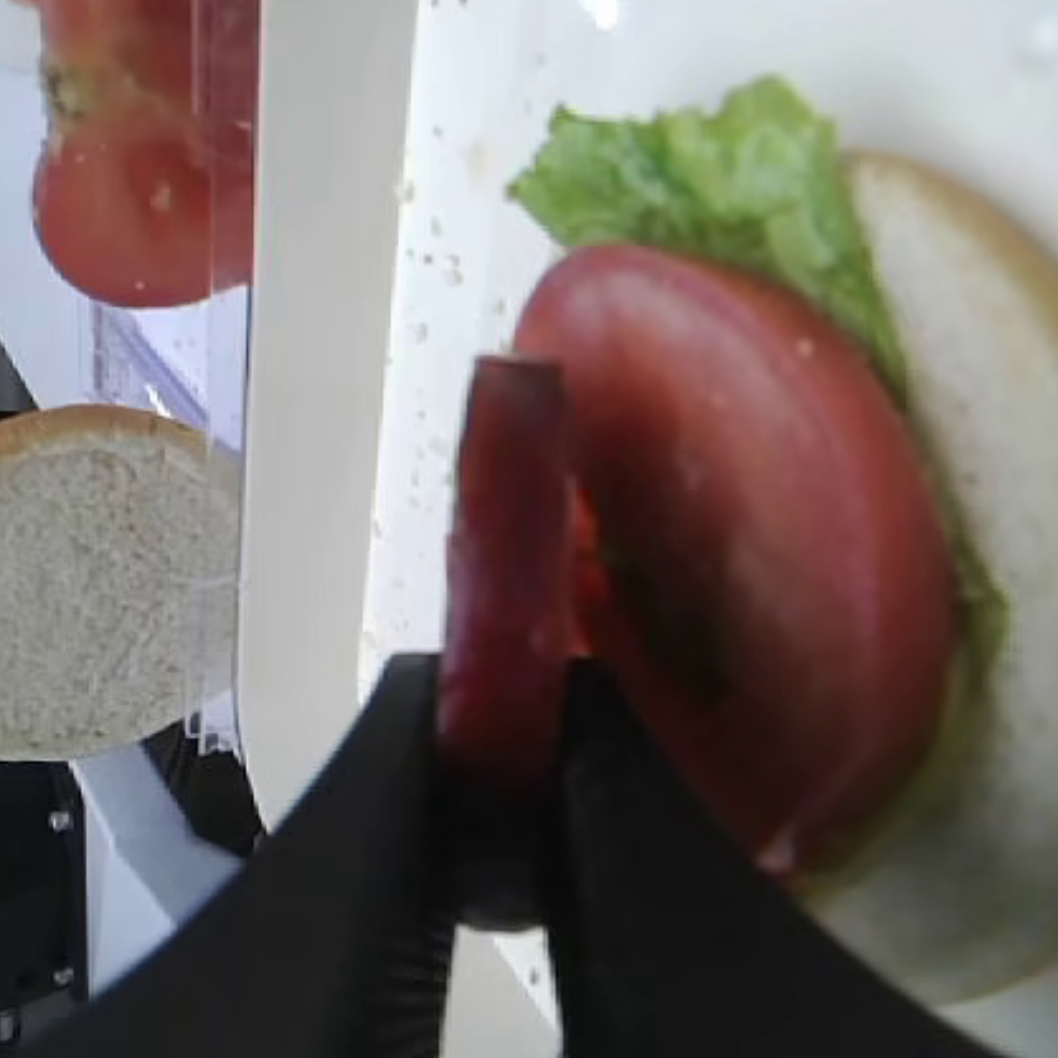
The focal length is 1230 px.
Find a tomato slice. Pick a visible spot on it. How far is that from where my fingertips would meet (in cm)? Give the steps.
Where the fingertips would meet: pixel (499, 753), depth ≈ 11.9 cm
Tomato slice: pixel (775, 627), depth ≈ 11.1 cm
Forward = object depth - fingertip depth = 11.1 - 11.9 = -0.8 cm
Right of the fingertips ≈ 2.5 cm
Down from the fingertips ≈ -1.3 cm
Distance = √(forward² + right² + down²) = √((-0.8)² + 2.5² + (-1.3)²) = 2.9 cm
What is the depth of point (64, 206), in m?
0.226
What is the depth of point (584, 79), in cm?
17.0
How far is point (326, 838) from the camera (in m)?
0.084
